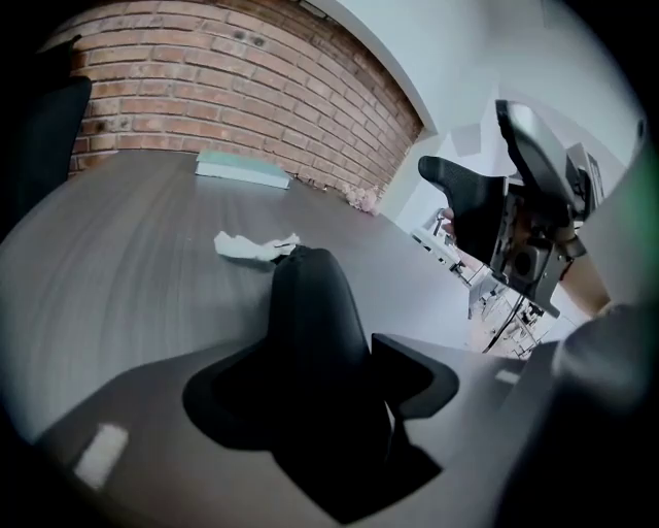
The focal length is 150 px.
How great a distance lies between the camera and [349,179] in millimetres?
829

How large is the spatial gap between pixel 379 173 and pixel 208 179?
975 mm

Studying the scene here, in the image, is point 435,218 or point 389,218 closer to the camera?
point 389,218

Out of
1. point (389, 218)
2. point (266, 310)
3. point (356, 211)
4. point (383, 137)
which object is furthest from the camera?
point (389, 218)

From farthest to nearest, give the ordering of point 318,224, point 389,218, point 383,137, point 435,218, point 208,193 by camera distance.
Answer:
point 435,218 → point 389,218 → point 383,137 → point 318,224 → point 208,193

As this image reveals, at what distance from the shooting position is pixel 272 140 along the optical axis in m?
0.492

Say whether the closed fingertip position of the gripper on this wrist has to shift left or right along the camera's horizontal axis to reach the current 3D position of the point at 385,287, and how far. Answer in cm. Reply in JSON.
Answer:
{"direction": "right", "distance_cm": 9.1}

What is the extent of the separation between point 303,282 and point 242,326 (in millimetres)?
58

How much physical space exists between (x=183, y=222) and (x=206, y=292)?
11.2cm

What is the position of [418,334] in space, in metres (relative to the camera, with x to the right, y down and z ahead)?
(0.131, 0.104, 0.191)

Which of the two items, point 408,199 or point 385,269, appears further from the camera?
point 408,199

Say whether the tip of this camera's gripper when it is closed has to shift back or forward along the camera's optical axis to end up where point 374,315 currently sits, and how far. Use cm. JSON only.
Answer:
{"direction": "forward", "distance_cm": 7.3}

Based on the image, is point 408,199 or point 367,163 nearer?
point 367,163

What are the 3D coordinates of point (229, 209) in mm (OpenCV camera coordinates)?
(-151, -80, 211)

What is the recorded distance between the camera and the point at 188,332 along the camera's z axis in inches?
3.14

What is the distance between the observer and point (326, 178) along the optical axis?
0.749 m

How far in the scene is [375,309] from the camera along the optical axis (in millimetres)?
191

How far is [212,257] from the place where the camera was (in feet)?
0.444

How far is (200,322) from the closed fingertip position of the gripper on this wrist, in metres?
0.101

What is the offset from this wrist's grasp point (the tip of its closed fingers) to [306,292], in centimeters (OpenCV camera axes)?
(-2.3, -3.1, 0.2)

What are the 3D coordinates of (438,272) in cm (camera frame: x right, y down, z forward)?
(40.9, 4.1, 49.6)

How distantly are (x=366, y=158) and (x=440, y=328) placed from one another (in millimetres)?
898

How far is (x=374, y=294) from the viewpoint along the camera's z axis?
217 millimetres

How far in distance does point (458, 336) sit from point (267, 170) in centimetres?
60.8

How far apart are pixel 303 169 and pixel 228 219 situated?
584mm

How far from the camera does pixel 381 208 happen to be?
3.624 feet

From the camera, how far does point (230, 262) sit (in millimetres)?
142
